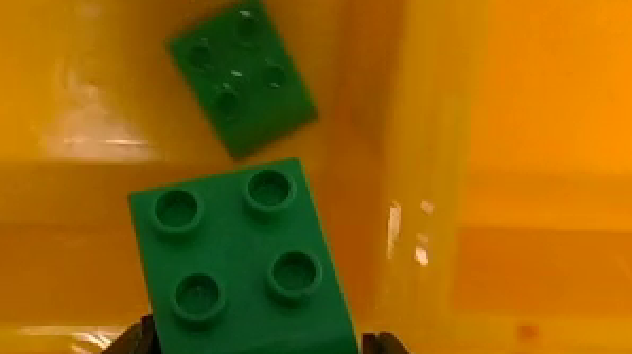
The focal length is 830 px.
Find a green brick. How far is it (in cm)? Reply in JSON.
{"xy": [242, 282], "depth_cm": 13.7}
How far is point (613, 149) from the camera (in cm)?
29.8
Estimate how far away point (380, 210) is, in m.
0.215
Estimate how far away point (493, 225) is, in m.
0.301
